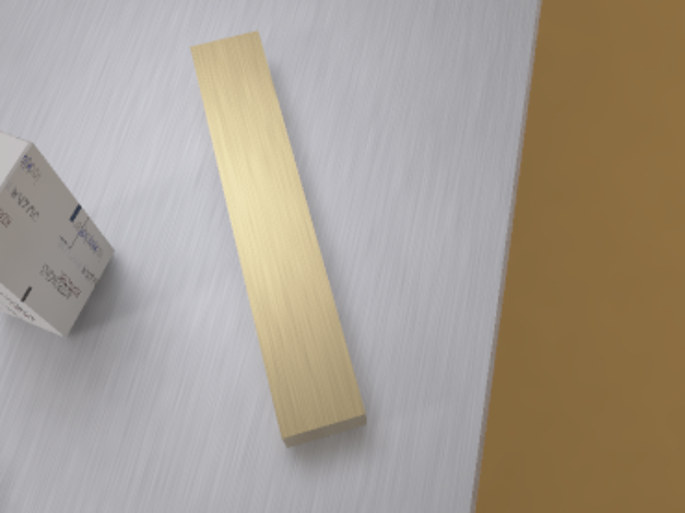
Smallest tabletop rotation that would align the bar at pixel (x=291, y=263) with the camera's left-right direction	75 deg
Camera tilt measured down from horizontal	69 deg
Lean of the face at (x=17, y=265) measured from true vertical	0 deg
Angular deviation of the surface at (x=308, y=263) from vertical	90 deg
